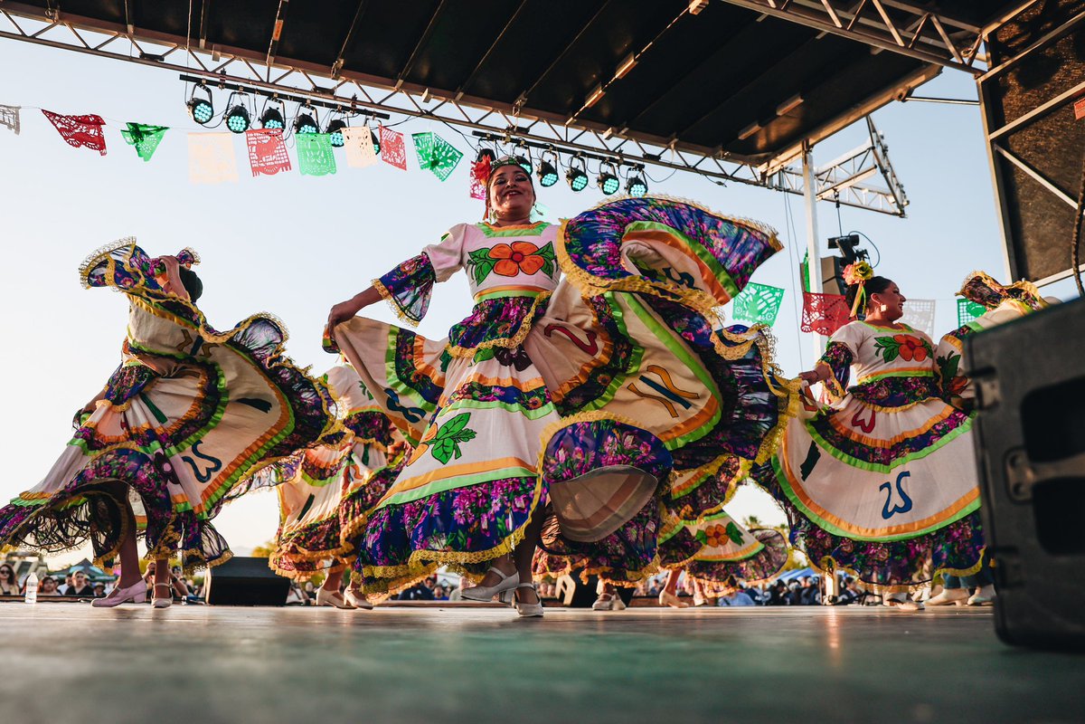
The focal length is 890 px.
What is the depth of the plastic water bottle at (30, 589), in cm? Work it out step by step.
Endpoints: (32, 571), (30, 604)
True span ~ 26.9 cm
Span in pixels = sqrt((32 - 30)**2 + (604 - 571)**2) = 33 px
Distance from the camera = focal length * true span / span in pixels = 890 * 26.9 / 33 = 725.5 cm
